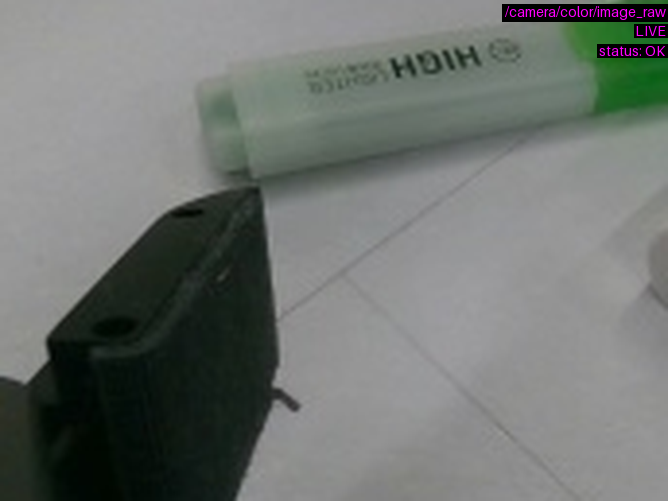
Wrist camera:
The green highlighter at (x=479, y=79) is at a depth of 0.176m.
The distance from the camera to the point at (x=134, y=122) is 0.191m.
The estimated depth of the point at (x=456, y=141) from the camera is 0.183m.
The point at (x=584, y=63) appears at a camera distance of 0.177m.
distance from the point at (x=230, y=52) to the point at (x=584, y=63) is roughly 0.080m
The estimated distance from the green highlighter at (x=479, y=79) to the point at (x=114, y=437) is 0.120m.
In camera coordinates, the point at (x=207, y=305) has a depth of 0.093m.
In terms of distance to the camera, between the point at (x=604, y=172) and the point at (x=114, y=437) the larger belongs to the point at (x=604, y=172).
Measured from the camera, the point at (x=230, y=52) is 0.202m away.
